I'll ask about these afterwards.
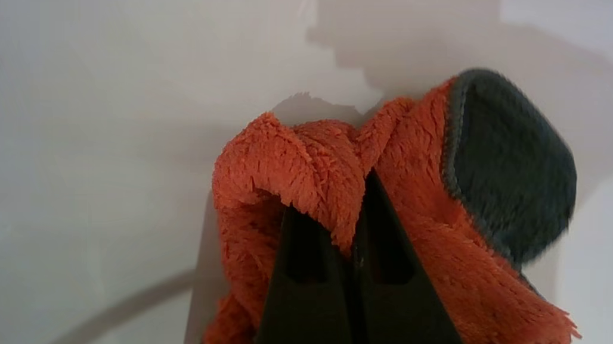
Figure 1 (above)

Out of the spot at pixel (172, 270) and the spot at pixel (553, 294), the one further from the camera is the spot at pixel (553, 294).
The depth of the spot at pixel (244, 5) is 14.9 cm.
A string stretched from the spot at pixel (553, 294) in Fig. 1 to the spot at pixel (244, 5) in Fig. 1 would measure 17.5 cm.
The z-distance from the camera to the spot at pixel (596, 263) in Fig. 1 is 16.9 cm.
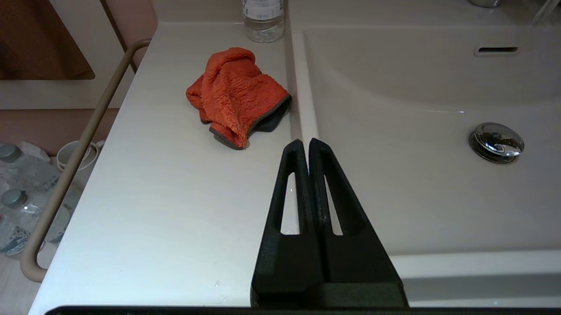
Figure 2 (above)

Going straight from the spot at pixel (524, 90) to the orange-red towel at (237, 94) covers 45.7 cm.
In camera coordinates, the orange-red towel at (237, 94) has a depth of 32.0 cm.
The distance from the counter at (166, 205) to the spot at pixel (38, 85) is 57.5 cm.
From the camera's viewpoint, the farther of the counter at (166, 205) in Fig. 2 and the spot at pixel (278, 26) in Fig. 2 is the spot at pixel (278, 26) in Fig. 2.
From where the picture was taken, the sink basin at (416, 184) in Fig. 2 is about 36.7 cm away.
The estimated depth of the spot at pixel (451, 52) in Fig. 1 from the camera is 16.7 cm.
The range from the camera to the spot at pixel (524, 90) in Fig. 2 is 45.3 cm.
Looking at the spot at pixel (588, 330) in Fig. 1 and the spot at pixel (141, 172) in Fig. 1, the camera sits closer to the spot at pixel (141, 172) in Fig. 1.
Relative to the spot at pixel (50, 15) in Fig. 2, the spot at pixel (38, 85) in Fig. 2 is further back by 13.6 cm.
